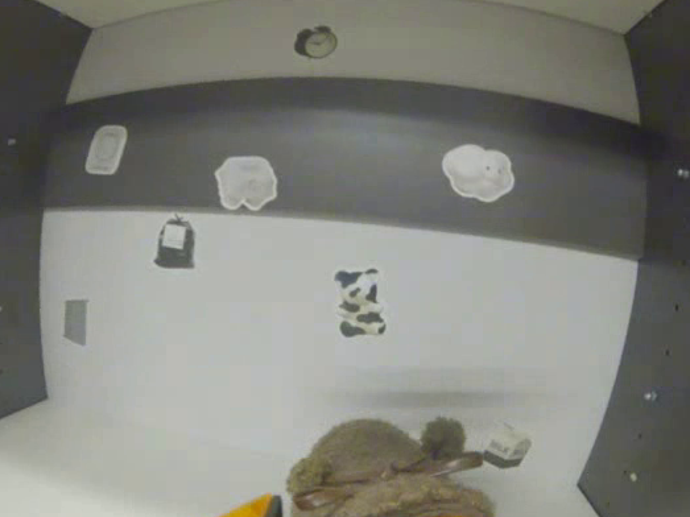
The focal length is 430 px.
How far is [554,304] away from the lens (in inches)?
10.83

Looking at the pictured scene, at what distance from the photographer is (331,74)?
0.990ft

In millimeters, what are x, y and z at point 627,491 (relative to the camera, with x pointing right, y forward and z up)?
(192, 195, -164)

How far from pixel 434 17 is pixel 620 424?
38.1 cm

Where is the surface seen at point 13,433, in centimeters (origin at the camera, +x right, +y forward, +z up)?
(-29.3, 25.7, -15.9)

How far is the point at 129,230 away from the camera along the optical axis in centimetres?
32.0

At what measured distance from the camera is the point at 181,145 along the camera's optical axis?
0.315 m

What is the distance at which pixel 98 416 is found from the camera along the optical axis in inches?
12.81

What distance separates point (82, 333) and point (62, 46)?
0.317 meters

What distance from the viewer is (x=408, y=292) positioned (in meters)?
0.293

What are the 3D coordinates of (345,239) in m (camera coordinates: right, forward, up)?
(0.000, 0.300, 0.016)

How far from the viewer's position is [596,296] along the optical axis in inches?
10.61

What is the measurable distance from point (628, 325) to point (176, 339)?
0.355 meters

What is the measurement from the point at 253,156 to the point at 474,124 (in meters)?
0.164

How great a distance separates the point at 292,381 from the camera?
0.304 metres

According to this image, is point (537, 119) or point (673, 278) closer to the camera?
point (673, 278)

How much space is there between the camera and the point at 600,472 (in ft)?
0.778

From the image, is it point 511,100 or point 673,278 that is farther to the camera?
point 511,100

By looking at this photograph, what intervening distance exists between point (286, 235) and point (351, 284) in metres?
0.062

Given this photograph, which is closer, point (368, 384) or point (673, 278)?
point (673, 278)

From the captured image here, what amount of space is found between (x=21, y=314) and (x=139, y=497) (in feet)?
0.728
